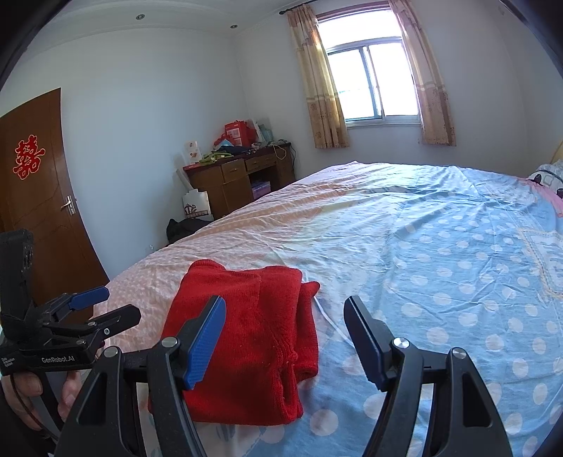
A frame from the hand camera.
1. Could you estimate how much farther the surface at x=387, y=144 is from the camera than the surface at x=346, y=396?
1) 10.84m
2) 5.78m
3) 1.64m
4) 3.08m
3
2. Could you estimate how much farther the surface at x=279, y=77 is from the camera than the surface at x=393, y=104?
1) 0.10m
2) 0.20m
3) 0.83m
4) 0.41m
4
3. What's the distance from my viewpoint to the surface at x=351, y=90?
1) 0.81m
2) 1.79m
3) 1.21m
2
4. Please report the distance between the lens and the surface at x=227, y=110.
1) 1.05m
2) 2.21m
2
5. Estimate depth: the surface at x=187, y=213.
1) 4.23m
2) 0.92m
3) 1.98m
3
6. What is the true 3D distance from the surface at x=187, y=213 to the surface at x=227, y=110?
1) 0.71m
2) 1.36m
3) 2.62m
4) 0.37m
2
